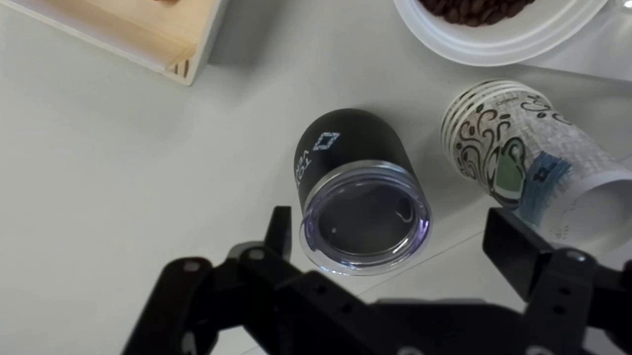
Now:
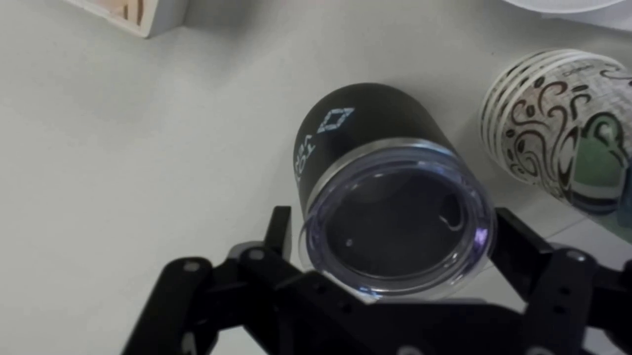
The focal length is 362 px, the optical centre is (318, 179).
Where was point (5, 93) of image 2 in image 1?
[66, 114]
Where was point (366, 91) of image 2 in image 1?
[349, 117]
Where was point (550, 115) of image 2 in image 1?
[483, 135]
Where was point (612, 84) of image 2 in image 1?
[526, 115]
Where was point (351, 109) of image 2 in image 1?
[338, 134]
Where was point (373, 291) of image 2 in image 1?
[350, 263]
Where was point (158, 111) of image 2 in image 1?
[186, 127]
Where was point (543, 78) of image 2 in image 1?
[482, 105]
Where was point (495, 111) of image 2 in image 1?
[450, 127]
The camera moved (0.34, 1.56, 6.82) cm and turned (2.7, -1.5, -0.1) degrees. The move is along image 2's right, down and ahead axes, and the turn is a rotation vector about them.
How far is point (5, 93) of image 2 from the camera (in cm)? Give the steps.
Match in image 1: (66, 114)
Lens distortion: small
Corrected for the turn = (66, 114) rotated by (-2.7, 1.5, 0.1) degrees = (82, 132)
Disparity in x = 82 - 5 = 77 px
Pixels from centre = 82 - 318 = -236 px
Depth = (focal length * move right - pixels from centre * move ahead) / disparity = (362 * 0.34 - (-236) * 6.82) / 77 = (123.08 - (-1609.52)) / 77 = 1732.6 / 77 = 22.5 cm
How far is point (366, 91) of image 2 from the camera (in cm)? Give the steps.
Match in image 1: (349, 117)
Lens distortion: small
Corrected for the turn = (349, 117) rotated by (-2.7, 1.5, 0.1) degrees = (358, 134)
Disparity in y = 134 - 91 = 43 px
Pixels from centre = 134 - 179 = -45 px
Depth = (focal length * move down - pixels from centre * move ahead) / disparity = (362 * 1.56 - (-45) * 6.82) / 43 = (564.72 - (-306.9)) / 43 = 871.62 / 43 = 20.3 cm
